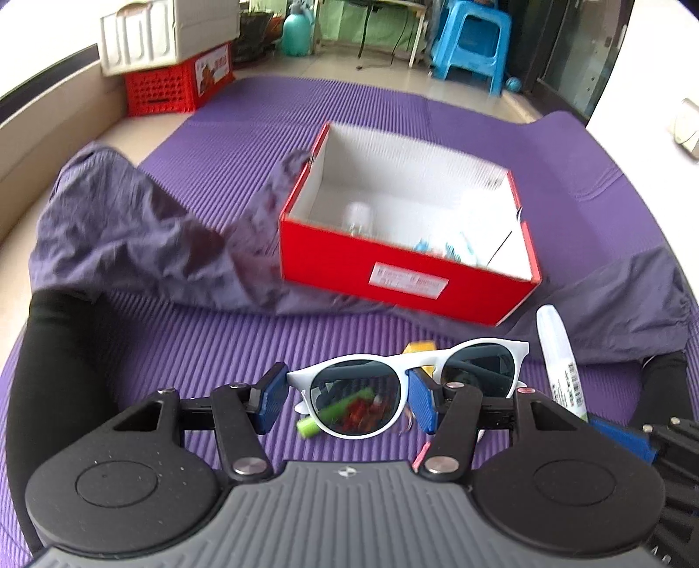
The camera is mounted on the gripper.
Input: Quick check: how far is the purple mat seen at <174, 349> from the white sunglasses seen at <356, 396>?
Output: roughly 26.4 cm
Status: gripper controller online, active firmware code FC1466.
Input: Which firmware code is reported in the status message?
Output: The reported firmware code is FC1466.
Input: What's the z-distance of the purple mat seen at <174, 349> from the camera?
Output: roughly 32.4 cm
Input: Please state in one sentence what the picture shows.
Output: The picture shows a gripper holding a pair of sunglasses above a mat, with an open box and several small items nearby.
Input: Which is nearer to us in this shot, the point at <463, 28> or the red box seen at <406, 279>?
Output: the red box seen at <406, 279>
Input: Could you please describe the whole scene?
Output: A dark gripper with blue pads holds white-framed sunglasses over a ridged purple mat, on which several small items lie. An open red and white box stands beyond them, with a crumpled greyish-purple cloth extending to either side. In the background, a blue stool, a red crate and a pale container are visible on a tiled floor.
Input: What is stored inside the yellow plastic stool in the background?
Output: The plastic stool in the background is blue rather than yellow, and nothing can be seen stored inside it.
Input: Distance of the white sunglasses seen at <356, 396> from camera < 6 cm? Return a boolean.
Output: false
